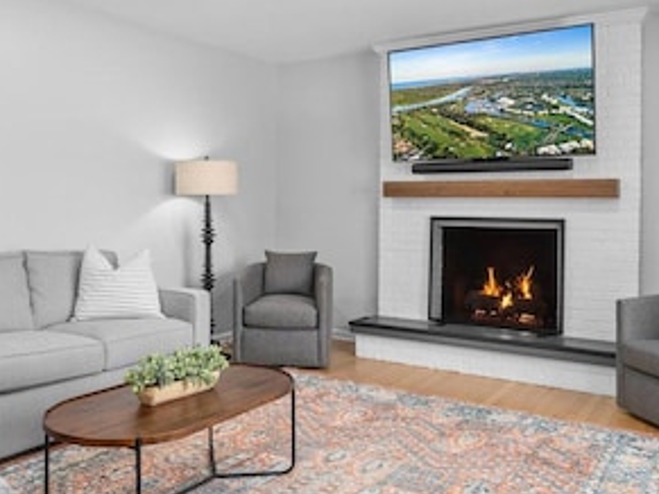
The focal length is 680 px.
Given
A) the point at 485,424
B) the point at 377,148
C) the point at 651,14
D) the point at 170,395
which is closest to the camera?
the point at 170,395

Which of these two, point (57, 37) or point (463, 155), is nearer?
point (57, 37)

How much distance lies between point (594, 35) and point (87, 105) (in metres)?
3.44

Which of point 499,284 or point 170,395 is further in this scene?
point 499,284

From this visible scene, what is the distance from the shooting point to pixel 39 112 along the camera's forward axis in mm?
4107

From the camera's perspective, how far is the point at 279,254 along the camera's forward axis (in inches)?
211

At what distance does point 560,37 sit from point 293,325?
272cm

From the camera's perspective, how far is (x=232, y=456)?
3251 mm

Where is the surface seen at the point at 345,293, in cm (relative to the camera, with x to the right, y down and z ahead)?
(13, 38, 598)

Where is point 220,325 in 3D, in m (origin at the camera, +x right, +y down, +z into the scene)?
(-0.89, 0.61, 5.55)

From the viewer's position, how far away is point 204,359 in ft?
9.42

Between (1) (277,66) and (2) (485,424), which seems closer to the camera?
(2) (485,424)

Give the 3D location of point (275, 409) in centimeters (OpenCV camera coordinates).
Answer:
(-32, 90, 395)

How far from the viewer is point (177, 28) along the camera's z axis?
15.8 feet

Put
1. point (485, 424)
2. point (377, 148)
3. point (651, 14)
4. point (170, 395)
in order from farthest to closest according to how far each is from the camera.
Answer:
point (377, 148) > point (651, 14) > point (485, 424) > point (170, 395)

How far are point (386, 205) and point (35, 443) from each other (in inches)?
127

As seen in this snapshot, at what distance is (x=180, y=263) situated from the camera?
5243 millimetres

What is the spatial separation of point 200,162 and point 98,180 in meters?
0.72

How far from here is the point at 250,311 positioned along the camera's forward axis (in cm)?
497

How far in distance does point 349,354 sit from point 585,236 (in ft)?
6.43

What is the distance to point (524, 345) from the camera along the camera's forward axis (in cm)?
460

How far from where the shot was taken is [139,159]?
482 centimetres

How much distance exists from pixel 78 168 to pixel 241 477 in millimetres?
2387
